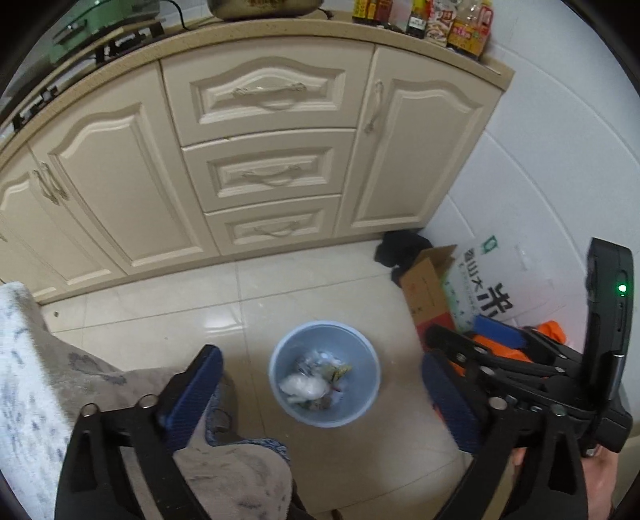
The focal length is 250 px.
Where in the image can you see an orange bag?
(554, 330)

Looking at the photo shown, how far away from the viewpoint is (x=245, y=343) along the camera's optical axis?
2.493 ft

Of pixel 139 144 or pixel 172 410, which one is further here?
pixel 139 144

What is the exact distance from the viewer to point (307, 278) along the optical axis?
0.879m

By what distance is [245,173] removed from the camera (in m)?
0.524

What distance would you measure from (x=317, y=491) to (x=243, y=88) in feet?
3.320

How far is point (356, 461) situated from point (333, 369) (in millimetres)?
318

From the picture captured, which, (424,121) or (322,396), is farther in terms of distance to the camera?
(322,396)

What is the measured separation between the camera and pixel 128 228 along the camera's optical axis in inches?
20.92

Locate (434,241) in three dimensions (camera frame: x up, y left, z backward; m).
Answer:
(0.147, -0.435, -0.906)

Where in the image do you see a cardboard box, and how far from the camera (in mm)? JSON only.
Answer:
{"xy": [430, 292], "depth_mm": 737}

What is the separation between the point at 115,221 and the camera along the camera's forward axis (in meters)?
0.488

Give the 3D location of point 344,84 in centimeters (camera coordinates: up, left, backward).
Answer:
(36.5, -4.3, -37.3)

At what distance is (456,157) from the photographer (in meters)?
0.617

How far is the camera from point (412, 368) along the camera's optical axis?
0.787 metres

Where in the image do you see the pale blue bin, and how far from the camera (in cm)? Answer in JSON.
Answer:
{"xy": [325, 374], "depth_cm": 71.3}

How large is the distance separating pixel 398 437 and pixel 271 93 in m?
0.962

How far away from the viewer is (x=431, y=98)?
419 mm

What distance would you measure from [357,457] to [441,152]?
0.931 meters

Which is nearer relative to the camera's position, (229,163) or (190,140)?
(190,140)

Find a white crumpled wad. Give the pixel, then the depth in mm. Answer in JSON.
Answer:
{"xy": [302, 387], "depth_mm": 665}
